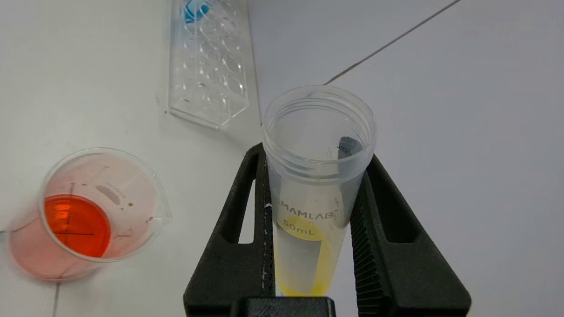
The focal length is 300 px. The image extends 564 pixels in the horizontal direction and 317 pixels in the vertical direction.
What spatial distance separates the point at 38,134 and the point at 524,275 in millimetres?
451

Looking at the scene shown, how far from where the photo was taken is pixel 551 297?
0.794ft

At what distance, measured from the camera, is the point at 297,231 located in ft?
0.370

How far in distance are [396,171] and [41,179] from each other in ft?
1.174

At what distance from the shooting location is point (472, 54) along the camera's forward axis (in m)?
0.331

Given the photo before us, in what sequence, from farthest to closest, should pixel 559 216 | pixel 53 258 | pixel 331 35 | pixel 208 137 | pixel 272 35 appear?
1. pixel 272 35
2. pixel 331 35
3. pixel 208 137
4. pixel 559 216
5. pixel 53 258

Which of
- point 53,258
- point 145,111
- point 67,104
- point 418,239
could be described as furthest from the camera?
point 145,111

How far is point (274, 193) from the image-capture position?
0.354 ft

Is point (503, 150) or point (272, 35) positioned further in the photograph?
point (272, 35)

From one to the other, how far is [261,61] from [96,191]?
15.88 inches

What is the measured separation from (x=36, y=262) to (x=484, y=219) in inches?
15.24

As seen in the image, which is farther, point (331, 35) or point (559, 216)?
point (331, 35)

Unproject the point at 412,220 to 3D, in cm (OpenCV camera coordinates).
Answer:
(3.8, 1.8, 8.7)

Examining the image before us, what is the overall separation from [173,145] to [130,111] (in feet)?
0.210

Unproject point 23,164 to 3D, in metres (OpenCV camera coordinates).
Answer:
(-0.224, 0.006, 0.261)

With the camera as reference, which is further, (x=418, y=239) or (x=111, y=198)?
(x=111, y=198)

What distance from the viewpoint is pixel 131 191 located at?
246mm

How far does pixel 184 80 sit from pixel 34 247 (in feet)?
0.915

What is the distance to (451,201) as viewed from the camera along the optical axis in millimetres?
308

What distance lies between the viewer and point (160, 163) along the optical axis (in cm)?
36.3

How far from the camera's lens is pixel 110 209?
0.917 feet

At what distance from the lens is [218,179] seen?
16.64 inches

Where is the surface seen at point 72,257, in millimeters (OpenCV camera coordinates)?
(-158, 74, 225)
